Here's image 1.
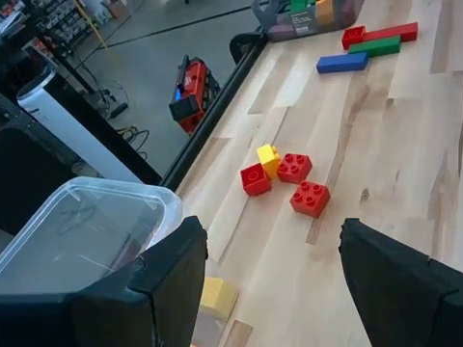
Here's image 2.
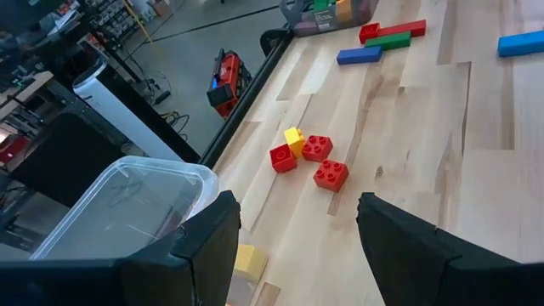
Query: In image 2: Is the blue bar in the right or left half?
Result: right
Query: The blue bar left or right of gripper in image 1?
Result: right
